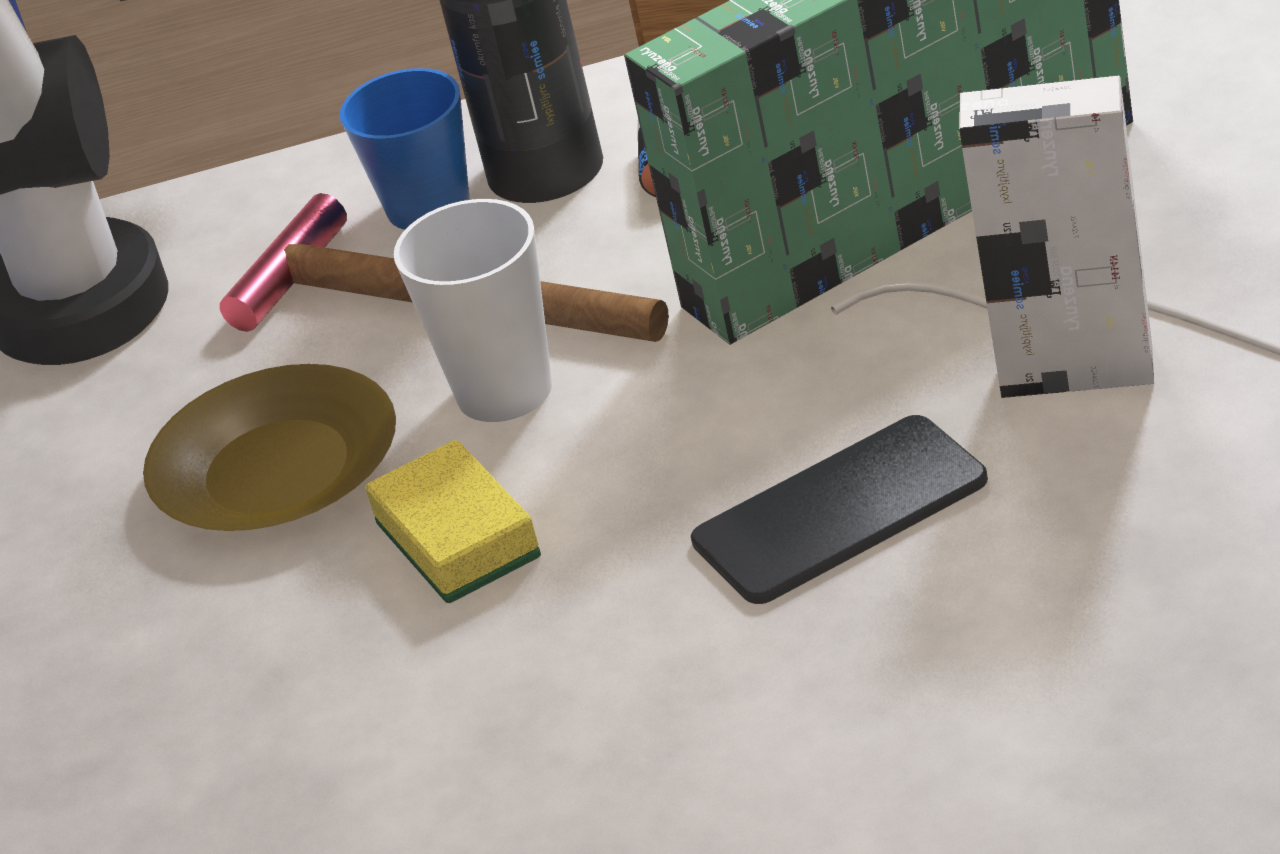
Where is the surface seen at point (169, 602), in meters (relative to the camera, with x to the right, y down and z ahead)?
(-0.263, 0.098, 1.888)

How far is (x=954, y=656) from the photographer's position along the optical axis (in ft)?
5.69

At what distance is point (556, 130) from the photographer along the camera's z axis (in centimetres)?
210.0

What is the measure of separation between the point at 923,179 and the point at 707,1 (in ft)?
3.67

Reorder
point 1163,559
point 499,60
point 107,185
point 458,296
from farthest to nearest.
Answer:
point 107,185 > point 499,60 > point 458,296 > point 1163,559

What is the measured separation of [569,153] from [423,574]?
0.37 metres

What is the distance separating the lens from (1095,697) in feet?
5.55

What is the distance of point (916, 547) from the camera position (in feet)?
5.92

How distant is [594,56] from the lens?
13.255 feet

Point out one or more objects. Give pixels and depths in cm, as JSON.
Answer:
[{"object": "cup", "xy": [409, 141], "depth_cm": 207.5}]

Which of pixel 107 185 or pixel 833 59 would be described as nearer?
pixel 833 59

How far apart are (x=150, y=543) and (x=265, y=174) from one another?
1.203 feet

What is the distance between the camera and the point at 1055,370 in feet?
6.14

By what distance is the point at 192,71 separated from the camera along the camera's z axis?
164.97 inches

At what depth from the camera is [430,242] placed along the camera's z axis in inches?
76.67

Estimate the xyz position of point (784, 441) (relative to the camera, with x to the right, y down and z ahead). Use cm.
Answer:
(8.1, 0.8, 189.6)

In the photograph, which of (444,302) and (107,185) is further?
(107,185)

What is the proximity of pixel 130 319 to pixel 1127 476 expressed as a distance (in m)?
0.64
